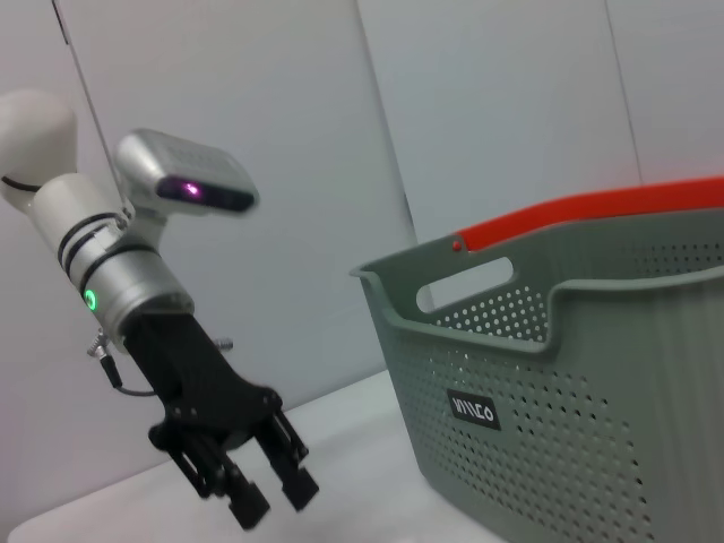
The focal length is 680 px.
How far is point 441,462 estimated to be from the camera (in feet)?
1.753

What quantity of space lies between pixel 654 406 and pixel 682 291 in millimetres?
60

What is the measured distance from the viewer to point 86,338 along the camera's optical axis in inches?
32.66

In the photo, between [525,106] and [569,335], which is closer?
[569,335]

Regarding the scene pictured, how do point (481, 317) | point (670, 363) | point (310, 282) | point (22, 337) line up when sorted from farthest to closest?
point (310, 282) > point (22, 337) > point (481, 317) > point (670, 363)

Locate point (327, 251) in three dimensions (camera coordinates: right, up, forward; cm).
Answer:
(-5.7, 3.0, 93.4)

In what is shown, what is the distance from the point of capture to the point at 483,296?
2.158ft

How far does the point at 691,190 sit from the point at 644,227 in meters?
0.057

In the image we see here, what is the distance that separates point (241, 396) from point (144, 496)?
391 millimetres

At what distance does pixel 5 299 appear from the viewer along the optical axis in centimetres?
79.6

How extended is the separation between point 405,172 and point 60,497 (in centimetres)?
59.9

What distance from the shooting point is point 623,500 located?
1.151 feet

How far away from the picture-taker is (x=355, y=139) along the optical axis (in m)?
0.943

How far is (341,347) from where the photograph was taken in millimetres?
943

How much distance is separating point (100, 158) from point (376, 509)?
0.531 metres

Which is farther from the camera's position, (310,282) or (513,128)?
(310,282)

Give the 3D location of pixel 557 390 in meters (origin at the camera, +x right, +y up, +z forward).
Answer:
(0.100, -0.063, 0.367)

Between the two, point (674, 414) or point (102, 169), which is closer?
point (674, 414)

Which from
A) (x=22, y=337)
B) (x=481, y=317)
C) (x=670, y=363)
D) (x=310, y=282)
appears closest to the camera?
(x=670, y=363)

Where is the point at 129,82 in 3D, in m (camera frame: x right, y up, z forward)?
(-0.289, 0.231, 0.834)

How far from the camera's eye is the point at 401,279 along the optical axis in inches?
24.31

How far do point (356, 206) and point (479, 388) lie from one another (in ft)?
1.788

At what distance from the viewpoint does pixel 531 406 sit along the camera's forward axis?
1.289 feet
